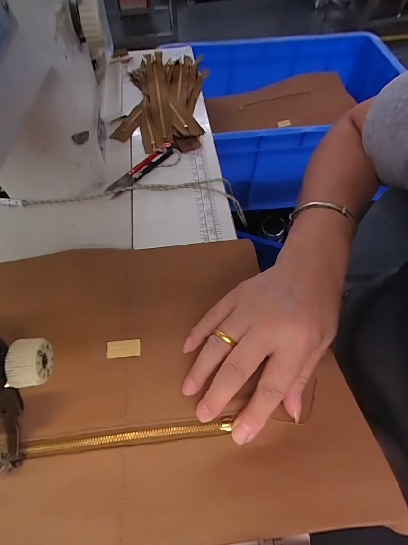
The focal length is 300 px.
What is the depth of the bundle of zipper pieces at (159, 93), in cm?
44.5
